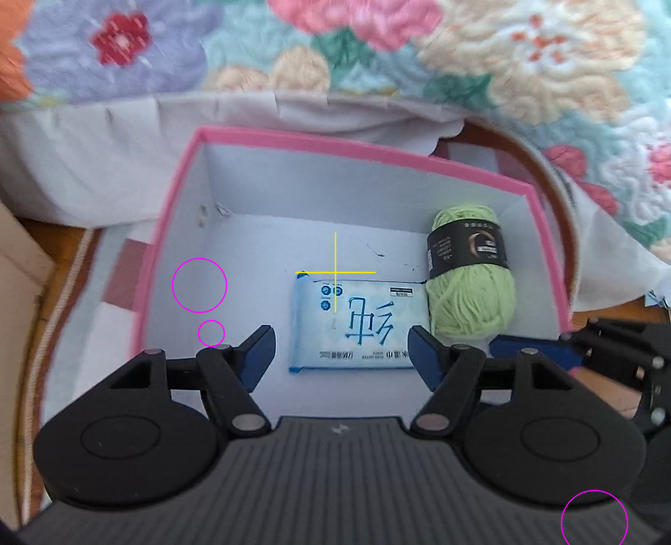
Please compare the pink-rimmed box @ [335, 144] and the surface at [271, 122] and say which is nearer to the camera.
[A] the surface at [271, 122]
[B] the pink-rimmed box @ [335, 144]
[B]
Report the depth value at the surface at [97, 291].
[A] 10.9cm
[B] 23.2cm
[B]
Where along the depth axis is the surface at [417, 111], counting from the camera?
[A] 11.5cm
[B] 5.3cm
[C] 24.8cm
[C]
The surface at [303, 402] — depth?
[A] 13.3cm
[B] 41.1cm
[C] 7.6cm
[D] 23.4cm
[D]
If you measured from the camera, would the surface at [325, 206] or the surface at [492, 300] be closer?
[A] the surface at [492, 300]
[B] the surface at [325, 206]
[A]
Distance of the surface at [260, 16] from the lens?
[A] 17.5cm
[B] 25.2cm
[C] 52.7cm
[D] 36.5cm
[A]
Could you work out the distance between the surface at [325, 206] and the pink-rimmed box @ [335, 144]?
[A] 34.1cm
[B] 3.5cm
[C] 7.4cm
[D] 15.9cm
[C]
